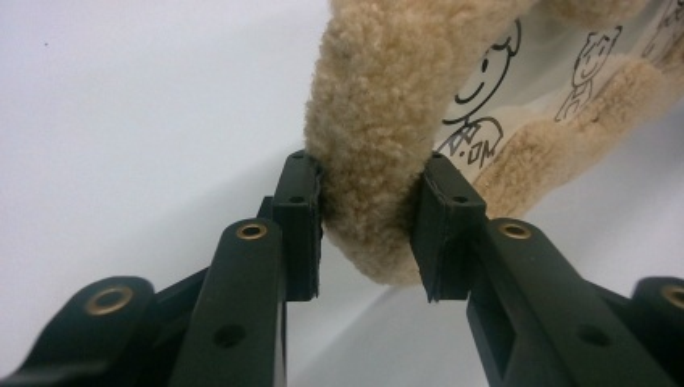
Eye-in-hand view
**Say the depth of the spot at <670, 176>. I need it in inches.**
9.8 in

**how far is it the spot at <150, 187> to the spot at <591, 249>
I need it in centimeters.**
25.3 cm

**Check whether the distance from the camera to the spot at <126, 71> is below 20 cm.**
Nope

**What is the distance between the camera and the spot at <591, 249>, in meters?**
0.205 m

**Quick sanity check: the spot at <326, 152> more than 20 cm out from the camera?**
Nope

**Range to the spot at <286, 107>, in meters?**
0.236 m

